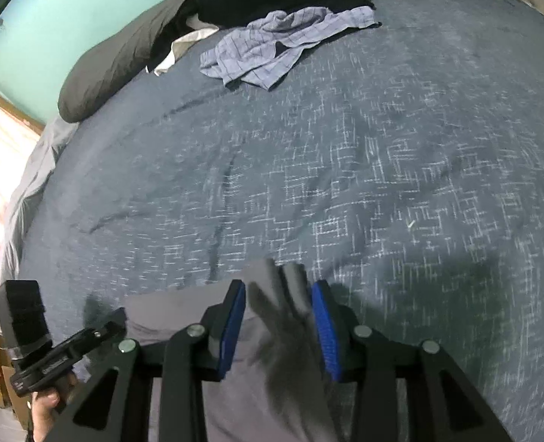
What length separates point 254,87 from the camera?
0.263 m

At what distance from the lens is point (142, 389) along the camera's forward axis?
0.054m

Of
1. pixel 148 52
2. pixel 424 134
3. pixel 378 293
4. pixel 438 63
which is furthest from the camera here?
pixel 148 52

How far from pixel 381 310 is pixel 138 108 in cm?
54.5

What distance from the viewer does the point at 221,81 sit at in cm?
29.7

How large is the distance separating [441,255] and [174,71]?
58.0 centimetres

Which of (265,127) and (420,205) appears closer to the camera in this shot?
(420,205)

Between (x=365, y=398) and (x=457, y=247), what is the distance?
116 millimetres

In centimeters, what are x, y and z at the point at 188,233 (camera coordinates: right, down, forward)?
(-7.4, 1.1, 19.8)

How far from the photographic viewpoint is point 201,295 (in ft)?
0.532

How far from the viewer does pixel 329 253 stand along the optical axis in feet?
0.469

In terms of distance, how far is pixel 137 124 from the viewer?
365 millimetres

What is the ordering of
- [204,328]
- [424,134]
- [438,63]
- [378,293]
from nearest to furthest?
[204,328] < [378,293] < [424,134] < [438,63]

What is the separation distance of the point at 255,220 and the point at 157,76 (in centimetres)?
56.0

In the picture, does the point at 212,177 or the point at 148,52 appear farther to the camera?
the point at 148,52

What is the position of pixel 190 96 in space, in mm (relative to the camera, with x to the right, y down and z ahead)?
(-130, -199, 318)

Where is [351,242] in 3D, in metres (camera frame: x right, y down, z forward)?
(0.050, 0.013, 0.140)

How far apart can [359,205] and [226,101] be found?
22.4cm

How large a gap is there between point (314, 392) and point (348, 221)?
10.9cm

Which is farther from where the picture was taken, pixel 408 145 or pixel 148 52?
pixel 148 52

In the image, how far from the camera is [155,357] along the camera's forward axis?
0.066 meters

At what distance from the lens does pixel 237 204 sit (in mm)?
188

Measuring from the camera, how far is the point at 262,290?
0.133 m
